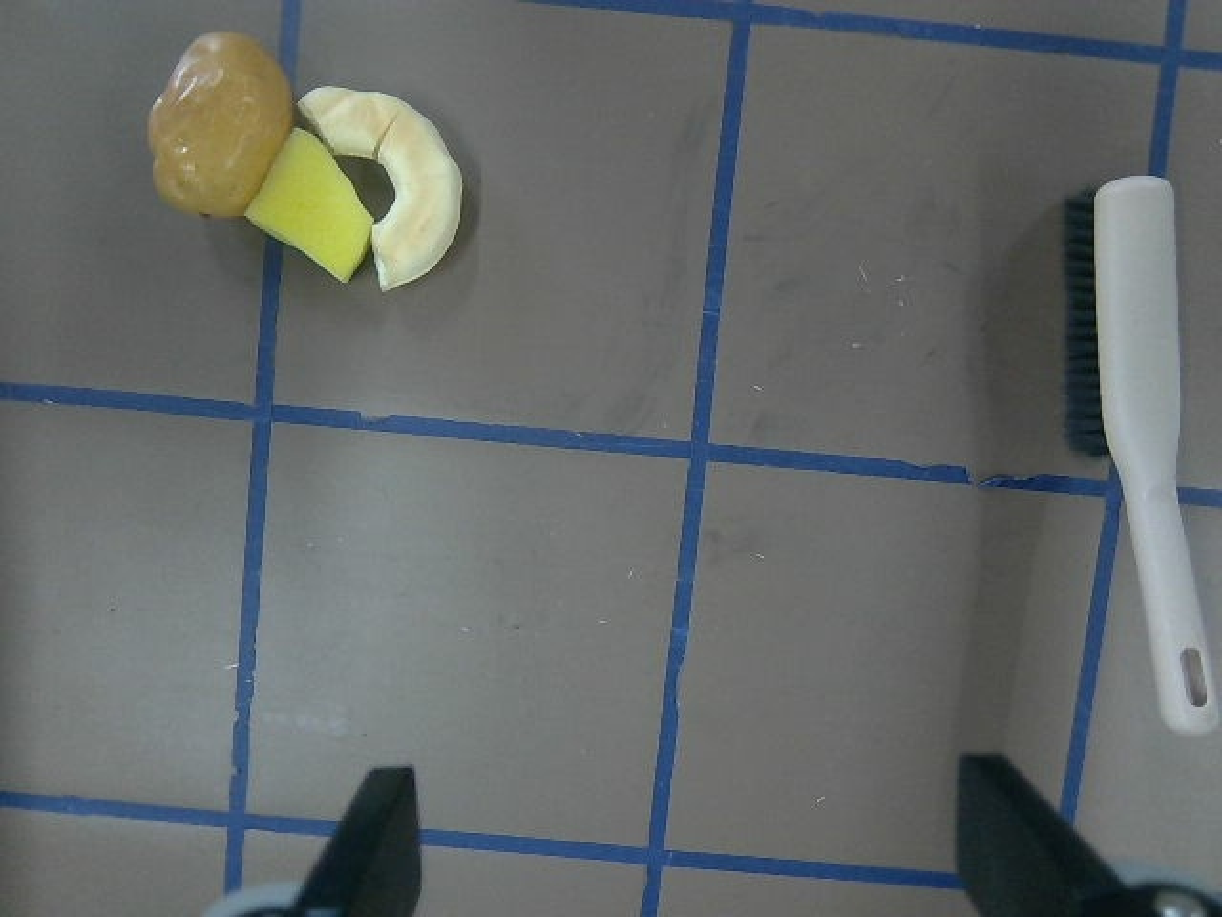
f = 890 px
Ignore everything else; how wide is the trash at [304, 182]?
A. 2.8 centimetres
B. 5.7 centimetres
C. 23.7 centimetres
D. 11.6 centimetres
B. 5.7 centimetres
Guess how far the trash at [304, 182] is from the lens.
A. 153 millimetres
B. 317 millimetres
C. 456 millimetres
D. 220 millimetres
C. 456 millimetres
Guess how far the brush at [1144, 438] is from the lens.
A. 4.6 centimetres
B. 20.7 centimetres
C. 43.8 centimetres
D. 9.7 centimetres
C. 43.8 centimetres
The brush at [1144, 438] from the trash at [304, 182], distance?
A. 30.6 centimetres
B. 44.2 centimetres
B. 44.2 centimetres
